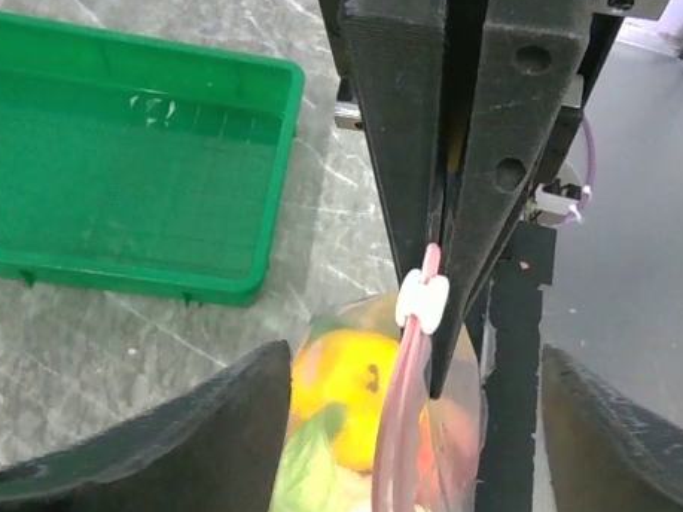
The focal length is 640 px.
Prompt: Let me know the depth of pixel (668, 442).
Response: 8.3 cm

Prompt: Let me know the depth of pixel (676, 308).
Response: 59.4 cm

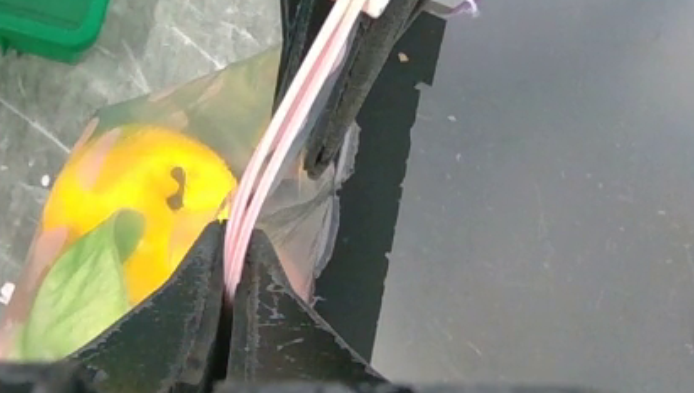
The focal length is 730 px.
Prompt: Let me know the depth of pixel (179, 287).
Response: 10.6 cm

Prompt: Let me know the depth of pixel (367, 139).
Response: 57.0 cm

